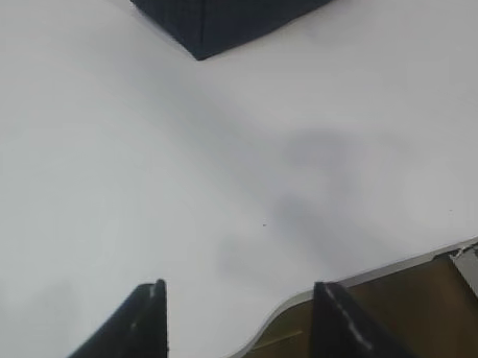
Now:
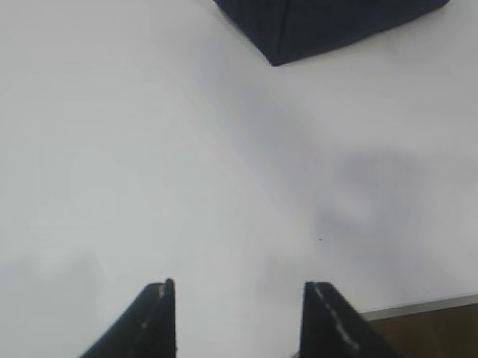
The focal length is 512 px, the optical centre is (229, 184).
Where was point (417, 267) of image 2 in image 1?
[360, 239]
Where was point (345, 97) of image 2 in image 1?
[273, 84]
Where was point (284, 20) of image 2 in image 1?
[203, 13]
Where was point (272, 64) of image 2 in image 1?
[197, 58]
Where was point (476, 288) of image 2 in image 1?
[415, 251]
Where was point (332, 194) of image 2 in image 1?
[271, 180]
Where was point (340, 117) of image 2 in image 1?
[270, 104]
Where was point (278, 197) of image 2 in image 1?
[219, 189]
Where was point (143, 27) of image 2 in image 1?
[61, 34]
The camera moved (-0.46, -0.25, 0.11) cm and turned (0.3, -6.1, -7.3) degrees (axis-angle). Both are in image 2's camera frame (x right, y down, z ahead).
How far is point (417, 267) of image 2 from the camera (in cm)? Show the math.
Match in image 1: (360, 239)
Lens distortion: small
Corrected for the turn = (360, 239) rotated by (-0.3, 6.1, 7.3) degrees = (411, 264)
Shift in x = 411 − 417 = -6 px, too small to triangulate
Depth by eye ≈ 43.1 cm
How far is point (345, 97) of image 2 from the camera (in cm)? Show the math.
Match in image 1: (273, 84)
Lens distortion: small
Corrected for the turn = (273, 84) rotated by (-0.3, 6.1, 7.3) degrees = (341, 95)
Shift in x = 341 − 345 = -4 px, too small to triangulate
Depth by eye ≈ 55.4 cm
